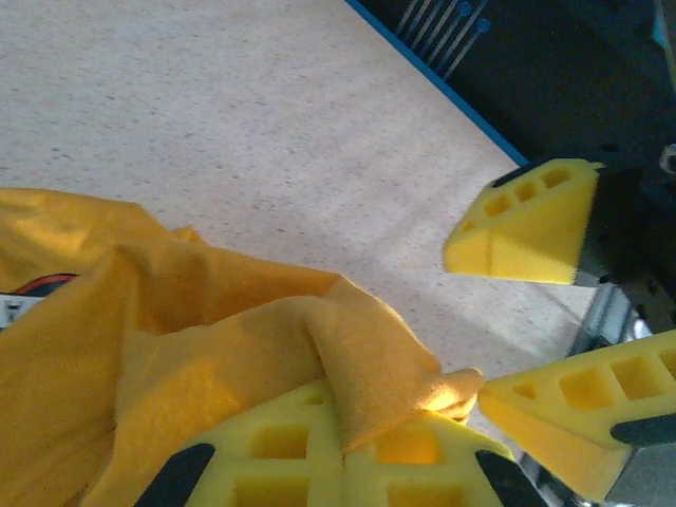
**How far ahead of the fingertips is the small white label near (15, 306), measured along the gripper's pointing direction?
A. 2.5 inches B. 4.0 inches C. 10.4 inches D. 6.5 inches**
B

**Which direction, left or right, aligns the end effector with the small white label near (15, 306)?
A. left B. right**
A

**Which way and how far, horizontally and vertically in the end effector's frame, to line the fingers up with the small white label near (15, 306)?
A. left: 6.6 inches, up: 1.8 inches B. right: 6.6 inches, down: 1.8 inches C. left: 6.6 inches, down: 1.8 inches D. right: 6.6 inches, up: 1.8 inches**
C

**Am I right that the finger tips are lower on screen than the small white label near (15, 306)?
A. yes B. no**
A

